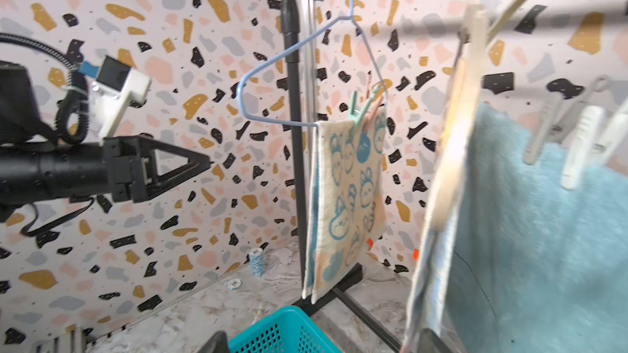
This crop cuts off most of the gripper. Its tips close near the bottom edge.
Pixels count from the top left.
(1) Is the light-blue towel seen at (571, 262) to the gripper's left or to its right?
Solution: right
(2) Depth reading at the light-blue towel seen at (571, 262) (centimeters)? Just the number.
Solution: 20.6
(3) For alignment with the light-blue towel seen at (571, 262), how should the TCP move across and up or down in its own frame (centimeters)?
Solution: right: 18.7; down: 5.1
